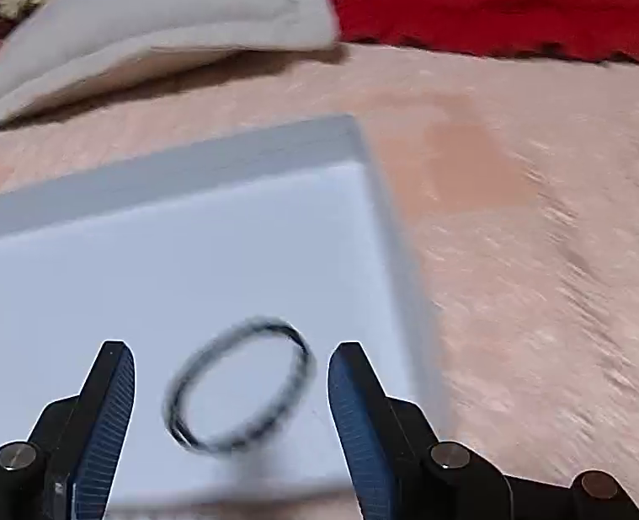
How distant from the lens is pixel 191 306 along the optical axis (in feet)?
0.797

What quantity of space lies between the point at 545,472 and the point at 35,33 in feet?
1.834

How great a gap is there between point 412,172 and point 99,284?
0.601 feet

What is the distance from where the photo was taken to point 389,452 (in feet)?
0.274

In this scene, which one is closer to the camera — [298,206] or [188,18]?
[298,206]

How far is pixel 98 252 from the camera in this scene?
0.940ft

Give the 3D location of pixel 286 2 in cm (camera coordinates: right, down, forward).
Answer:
(-2.1, -21.1, 39.1)

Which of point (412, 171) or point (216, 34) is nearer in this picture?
point (412, 171)

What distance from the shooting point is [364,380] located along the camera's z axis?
0.104 metres

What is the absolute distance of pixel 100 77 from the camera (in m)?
0.423

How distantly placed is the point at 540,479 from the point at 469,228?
12.7cm

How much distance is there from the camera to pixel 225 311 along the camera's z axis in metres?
0.237

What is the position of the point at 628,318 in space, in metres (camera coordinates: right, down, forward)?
(0.133, 0.026, 0.192)

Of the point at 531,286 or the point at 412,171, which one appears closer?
the point at 531,286

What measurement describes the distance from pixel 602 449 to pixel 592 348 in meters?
0.044

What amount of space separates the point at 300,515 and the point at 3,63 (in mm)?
522

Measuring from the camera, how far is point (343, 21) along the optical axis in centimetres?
45.2

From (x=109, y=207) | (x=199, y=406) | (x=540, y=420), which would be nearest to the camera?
(x=540, y=420)

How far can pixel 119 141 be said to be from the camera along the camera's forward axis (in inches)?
15.41

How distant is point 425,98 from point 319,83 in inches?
3.49

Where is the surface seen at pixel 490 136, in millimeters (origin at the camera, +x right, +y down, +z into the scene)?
(107, -73, 302)

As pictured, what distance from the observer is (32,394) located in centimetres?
21.4

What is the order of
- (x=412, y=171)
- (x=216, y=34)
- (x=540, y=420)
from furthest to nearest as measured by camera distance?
(x=216, y=34), (x=412, y=171), (x=540, y=420)
